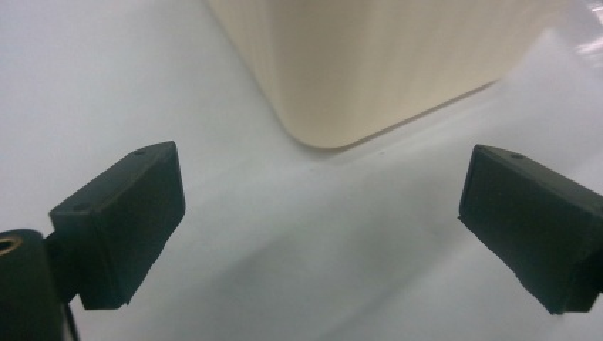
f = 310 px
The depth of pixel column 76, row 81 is 19.0 centimeters.
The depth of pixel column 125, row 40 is 21.6 centimeters.
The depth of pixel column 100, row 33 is 22.2 centimeters.
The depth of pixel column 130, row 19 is 23.4 centimeters.
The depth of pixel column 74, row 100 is 18.0 centimeters.
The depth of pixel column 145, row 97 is 17.9 centimeters.
